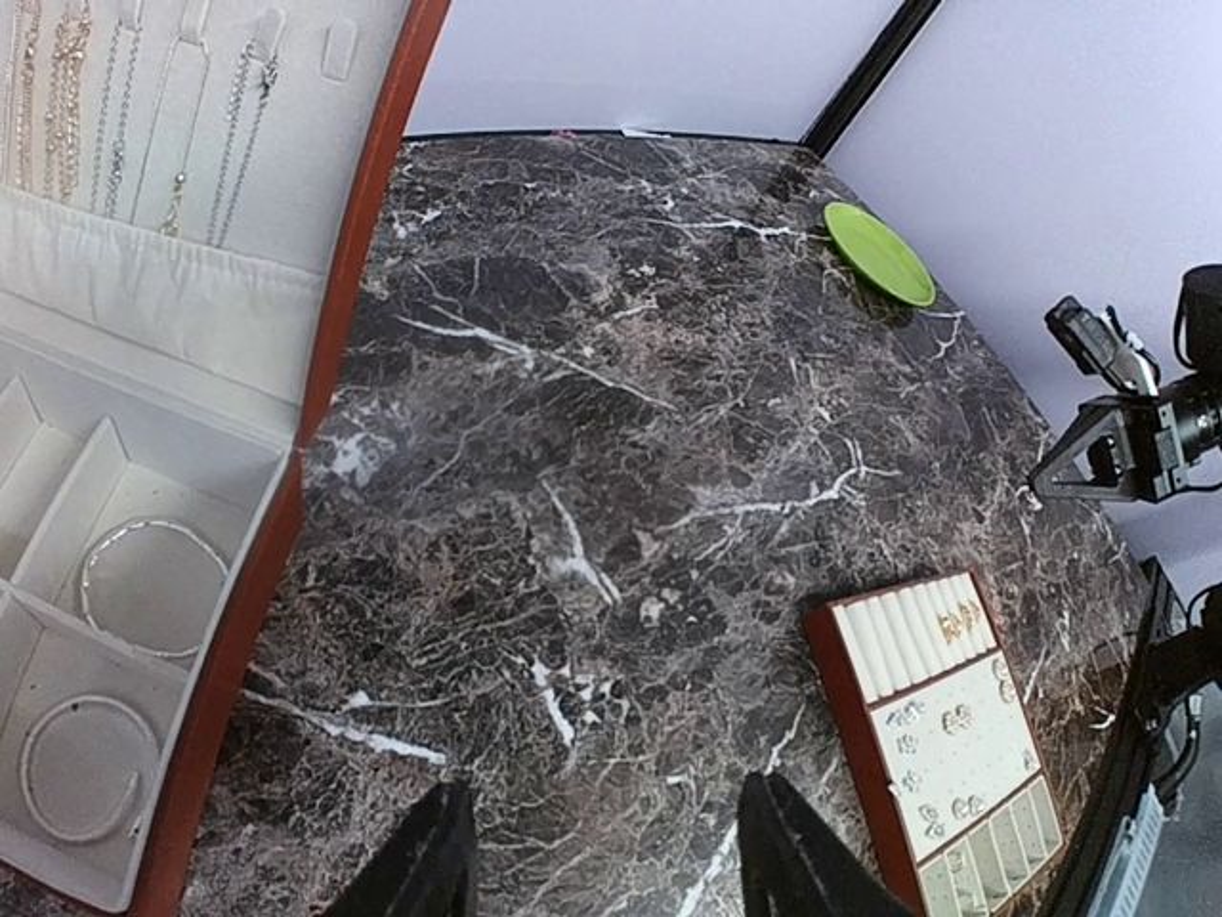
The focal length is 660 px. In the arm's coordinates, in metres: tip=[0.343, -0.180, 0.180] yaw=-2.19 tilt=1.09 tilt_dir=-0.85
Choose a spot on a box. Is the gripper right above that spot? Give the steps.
Box: at (201, 148)
Going straight down, the gripper lands at: (433, 838)
Gap right in the picture ≈ -0.127 m
Gap up in the picture ≈ 0.168 m
Picture right, in the arm's axes = (cos(yaw), sin(yaw)) = (cos(-2.19), sin(-2.19)) = (-0.580, -0.814)
Picture up, in the arm's axes = (-sin(yaw), cos(yaw)) = (0.814, -0.580)
Move = gap right × picture right + gap up × picture up = -0.127 × (-0.580, -0.814) + 0.168 × (0.814, -0.580) = (0.210, 0.006) m
New position = tip + move = (0.343, -0.180) + (0.210, 0.006) = (0.553, -0.174) m
Length of the move = √(0.210² + 0.006²) = 0.210 m
Lined up (within 0.02 m)? 0.210 ≥ 0.02, so no
